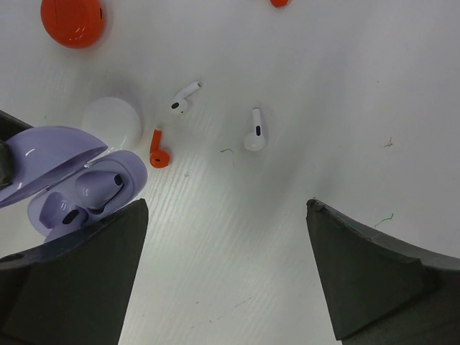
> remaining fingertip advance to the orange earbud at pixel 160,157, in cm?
7.2 cm.
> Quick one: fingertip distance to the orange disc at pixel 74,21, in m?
0.193 m.
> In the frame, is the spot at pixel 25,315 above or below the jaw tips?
Below.
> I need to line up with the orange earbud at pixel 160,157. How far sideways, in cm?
Left by 5.4 cm.
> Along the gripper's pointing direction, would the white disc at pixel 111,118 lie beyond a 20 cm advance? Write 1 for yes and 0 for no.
0
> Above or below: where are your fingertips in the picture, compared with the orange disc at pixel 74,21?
Below.
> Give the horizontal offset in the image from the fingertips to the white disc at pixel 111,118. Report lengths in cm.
Left by 9.2 cm.
